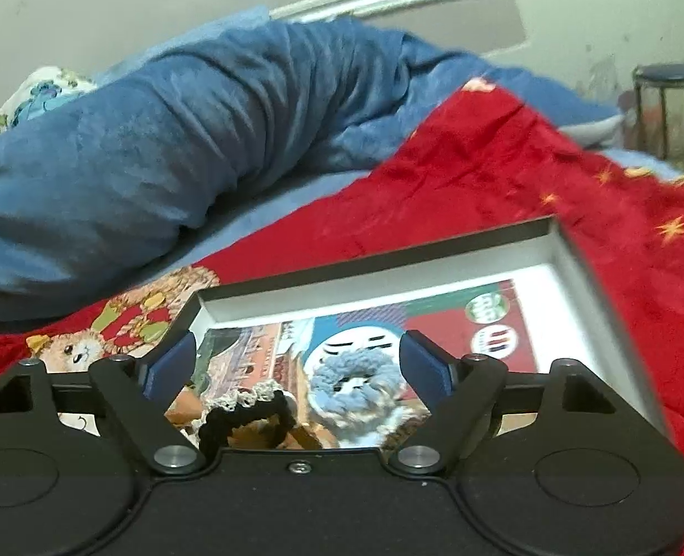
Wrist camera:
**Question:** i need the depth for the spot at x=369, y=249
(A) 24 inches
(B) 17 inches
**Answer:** (B) 17 inches

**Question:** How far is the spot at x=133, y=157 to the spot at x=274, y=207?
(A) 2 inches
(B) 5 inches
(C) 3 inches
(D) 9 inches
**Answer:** (D) 9 inches

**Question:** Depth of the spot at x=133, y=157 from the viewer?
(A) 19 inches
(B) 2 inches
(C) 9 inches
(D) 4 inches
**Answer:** (A) 19 inches

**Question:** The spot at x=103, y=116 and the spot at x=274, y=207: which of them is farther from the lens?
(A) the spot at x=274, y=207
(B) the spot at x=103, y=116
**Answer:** (A) the spot at x=274, y=207

